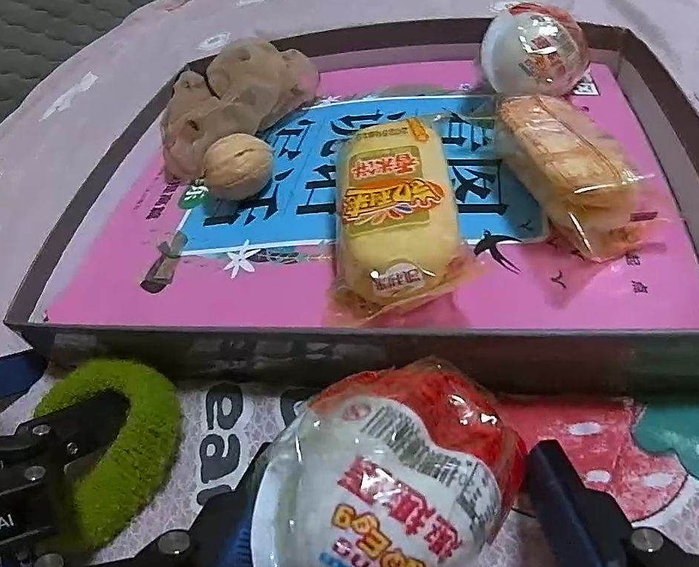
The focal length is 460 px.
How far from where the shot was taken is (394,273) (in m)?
0.14

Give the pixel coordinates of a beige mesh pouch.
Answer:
[238,94]

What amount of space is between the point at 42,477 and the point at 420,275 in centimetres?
13.0

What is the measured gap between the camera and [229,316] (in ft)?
0.57

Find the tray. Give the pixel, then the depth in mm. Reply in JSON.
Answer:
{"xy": [402, 344], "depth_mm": 120}

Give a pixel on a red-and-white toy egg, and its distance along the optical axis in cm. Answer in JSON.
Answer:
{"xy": [394, 504], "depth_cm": 7.6}

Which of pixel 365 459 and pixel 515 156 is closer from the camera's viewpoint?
pixel 365 459

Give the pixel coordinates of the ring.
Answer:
[133,445]

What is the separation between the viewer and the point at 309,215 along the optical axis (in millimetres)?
197

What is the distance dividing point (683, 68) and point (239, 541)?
0.35 metres

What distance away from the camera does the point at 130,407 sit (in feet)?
0.46

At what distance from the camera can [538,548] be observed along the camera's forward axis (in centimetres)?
9.5

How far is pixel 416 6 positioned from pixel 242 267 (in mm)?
294

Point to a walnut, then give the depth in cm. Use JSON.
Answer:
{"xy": [238, 165], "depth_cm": 19.9}

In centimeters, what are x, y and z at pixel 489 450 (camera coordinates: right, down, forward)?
(2.9, 3.6, 9.0)

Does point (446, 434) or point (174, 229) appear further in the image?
point (174, 229)

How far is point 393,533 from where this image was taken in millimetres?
73

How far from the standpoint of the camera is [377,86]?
0.861 ft

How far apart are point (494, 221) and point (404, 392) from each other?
10.2 cm

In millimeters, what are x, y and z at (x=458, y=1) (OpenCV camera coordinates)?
(84, -247, 335)

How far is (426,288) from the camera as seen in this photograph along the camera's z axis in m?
0.14
